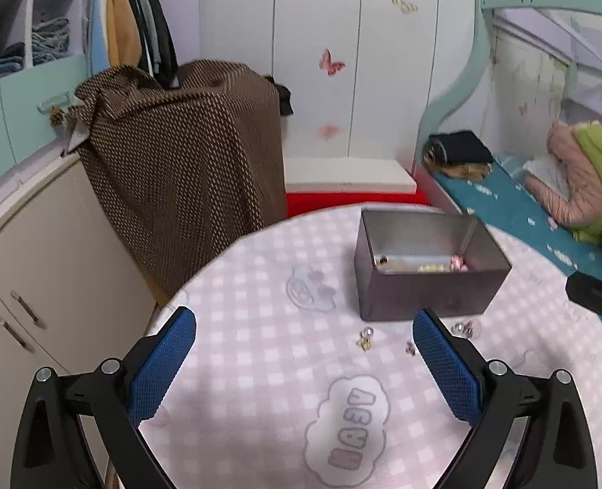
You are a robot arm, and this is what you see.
depth to pixel (415, 198): 115.3 centimetres
depth at pixel (292, 125): 126.4 centimetres
pixel (292, 171) depth value: 122.5 centimetres
pixel (278, 247) ↔ pixel (114, 102) distance: 63.3 centimetres
pixel (278, 247) camera distance: 33.1 centimetres
camera depth of pixel (217, 444): 15.5 centimetres
farther one between pixel (114, 102) and pixel (335, 278): Pixel (114, 102)
